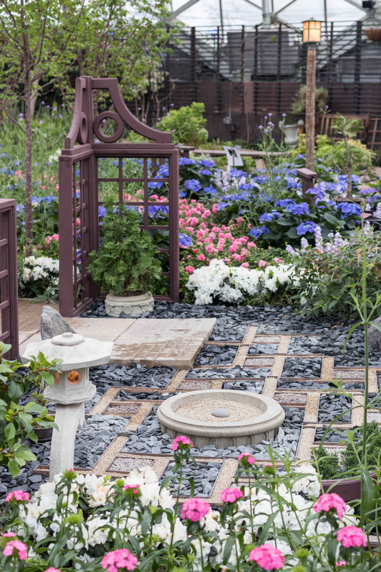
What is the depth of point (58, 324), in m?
3.422
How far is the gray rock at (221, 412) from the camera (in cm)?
304.9
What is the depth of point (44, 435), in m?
3.020
